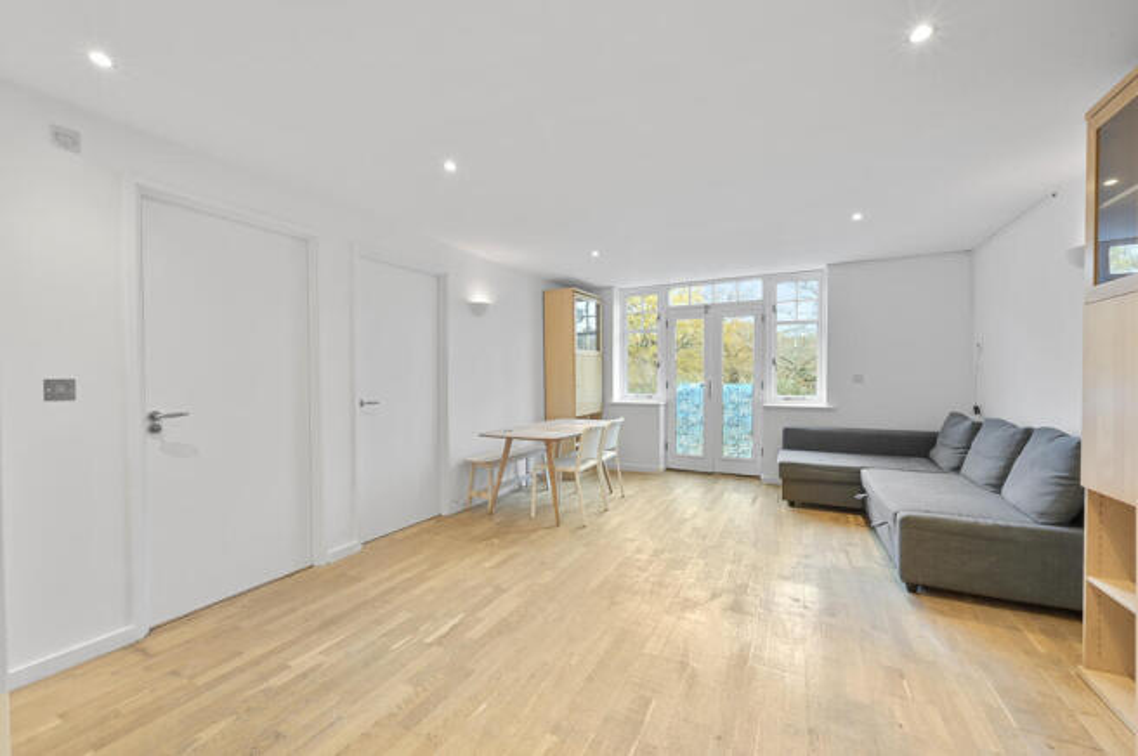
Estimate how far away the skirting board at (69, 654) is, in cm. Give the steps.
Opposite edges: (6, 680), (147, 631)
Real size ≈ 61.3 cm
Size in pixels = sqrt((147 - 6)^2 + (680 - 631)^2) = 149 px
Focal length ≈ 440 px
Distance from the camera = focal length * real size / size in pixels = 440 * 61.3 / 149 = 181.0 cm
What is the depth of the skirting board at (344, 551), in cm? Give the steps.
Opposite edges: (321, 562), (361, 547)
Real size ≈ 27.6 cm
Size in pixels = sqrt((361 - 321)^2 + (562 - 547)^2) = 43 px
Distance from the camera = focal length * real size / size in pixels = 440 * 27.6 / 43 = 282.4 cm
